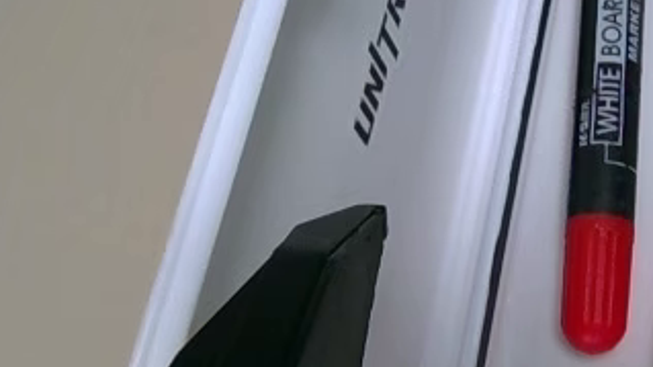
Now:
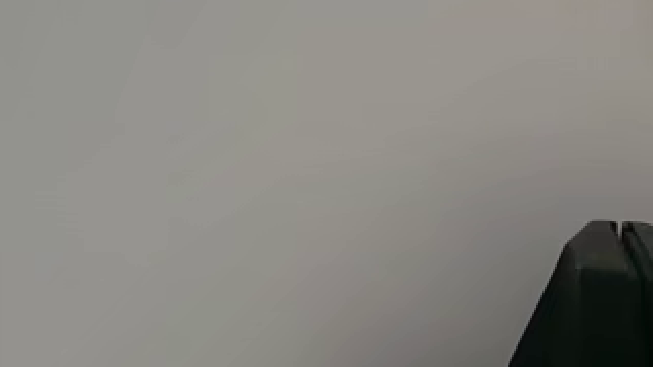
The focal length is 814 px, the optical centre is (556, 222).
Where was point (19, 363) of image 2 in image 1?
out of view
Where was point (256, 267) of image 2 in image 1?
out of view
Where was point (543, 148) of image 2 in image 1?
out of view
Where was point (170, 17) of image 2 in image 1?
out of view
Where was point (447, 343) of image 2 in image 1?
out of view
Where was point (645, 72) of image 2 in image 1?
out of view
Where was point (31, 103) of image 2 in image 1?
out of view
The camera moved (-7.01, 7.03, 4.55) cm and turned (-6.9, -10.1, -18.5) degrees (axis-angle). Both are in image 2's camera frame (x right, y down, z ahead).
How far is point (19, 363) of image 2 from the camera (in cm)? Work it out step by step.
Match in image 1: out of view, so can't triangulate
Depth by eye ≈ 18.1 cm
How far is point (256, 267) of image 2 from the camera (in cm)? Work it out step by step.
Match in image 1: out of view, so can't triangulate
Depth by eye ≈ 17.6 cm
